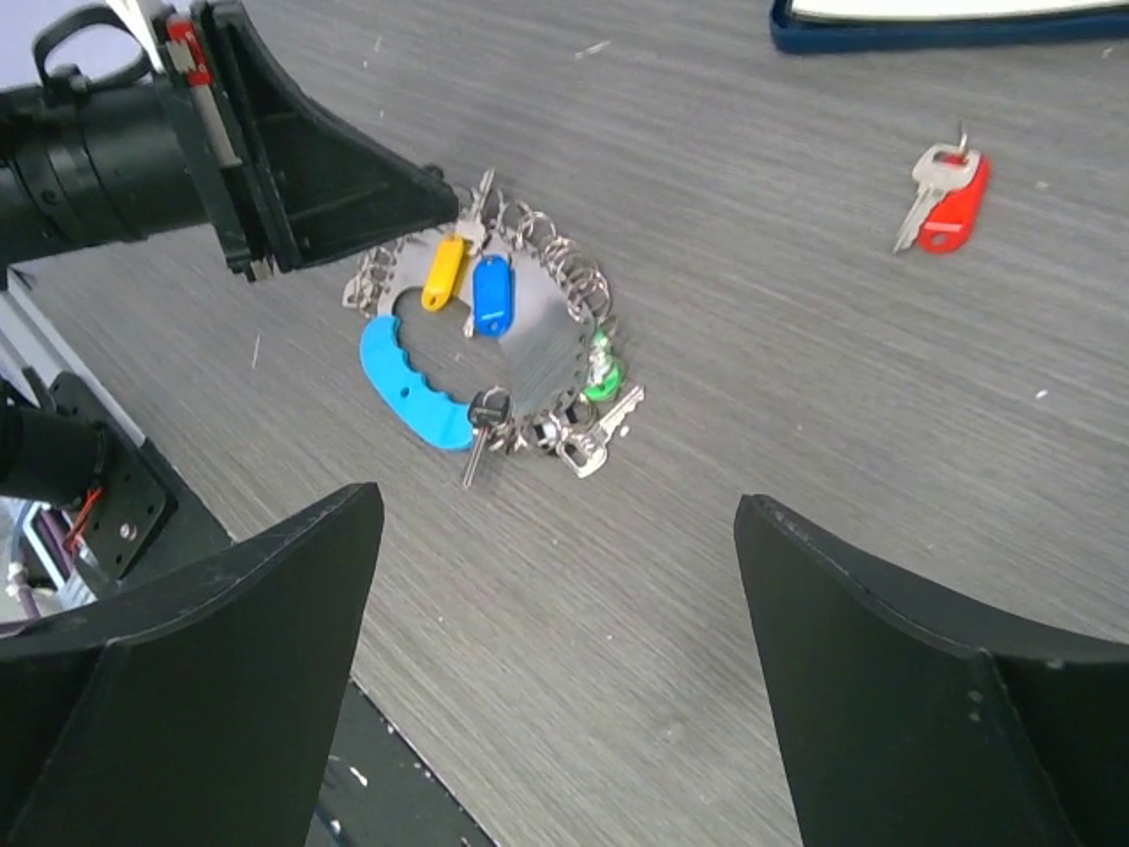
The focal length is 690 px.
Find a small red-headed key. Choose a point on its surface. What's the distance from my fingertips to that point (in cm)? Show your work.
Where the fingertips would meet: pixel (554, 506), depth ≈ 14.9 cm
Small red-headed key: pixel (949, 224), depth ≈ 29.2 cm
Ahead = object depth - fingertip depth = 29.2 - 14.9 = 14.3 cm
Right of the fingertips ≈ 16.6 cm
Down from the fingertips ≈ -10.2 cm
Total distance = sqrt(ahead^2 + right^2 + down^2) = sqrt(14.3^2 + 16.6^2 + (-10.2)^2) = 24.2 cm
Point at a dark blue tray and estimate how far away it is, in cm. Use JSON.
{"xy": [794, 36], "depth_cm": 33.6}
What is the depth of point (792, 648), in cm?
11.4
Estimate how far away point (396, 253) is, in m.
0.43
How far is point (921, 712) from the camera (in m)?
0.07
